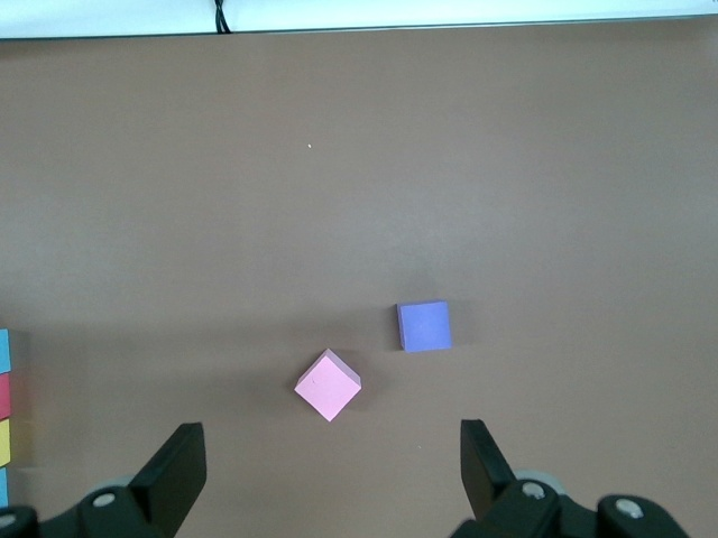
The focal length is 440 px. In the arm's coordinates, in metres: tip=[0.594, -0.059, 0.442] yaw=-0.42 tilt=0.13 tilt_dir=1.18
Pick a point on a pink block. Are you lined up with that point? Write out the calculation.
Pink block: at (330, 383)
Spot straight below the gripper: (352, 317)
Offset right in the image: about -0.028 m
Offset up in the image: about -0.078 m
Image right, in the arm's axes = (cos(yaw), sin(yaw)) = (cos(-0.42), sin(-0.42)) = (0.913, -0.408)
Image up, in the arm's axes = (-sin(yaw), cos(yaw)) = (0.408, 0.913)
Move = offset right * image right + offset up * image up = -0.028 * (0.913, -0.408) + (-0.078) * (0.408, 0.913) = (-0.057, -0.060) m
New position = tip + move = (0.594, -0.059) + (-0.057, -0.060) = (0.537, -0.119) m
Length of the move = sqrt((-0.057)^2 + (-0.060)^2) = 0.083 m
Lined up (within 0.02 m)? 0.083 >= 0.02, so no
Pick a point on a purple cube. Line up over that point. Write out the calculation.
Purple cube: at (424, 330)
Spot straight below the gripper: (352, 317)
Offset right in the image: about 0.092 m
Offset up in the image: about -0.012 m
Image right, in the arm's axes = (cos(yaw), sin(yaw)) = (cos(-0.42), sin(-0.42)) = (0.913, -0.408)
Image up, in the arm's axes = (-sin(yaw), cos(yaw)) = (0.408, 0.913)
Move = offset right * image right + offset up * image up = 0.092 * (0.913, -0.408) + (-0.012) * (0.408, 0.913) = (0.079, -0.048) m
New position = tip + move = (0.594, -0.059) + (0.079, -0.048) = (0.673, -0.107) m
Length of the move = sqrt(0.079^2 + (-0.048)^2) = 0.092 m
Already lined up (within 0.02 m)? 0.092 >= 0.02, so no
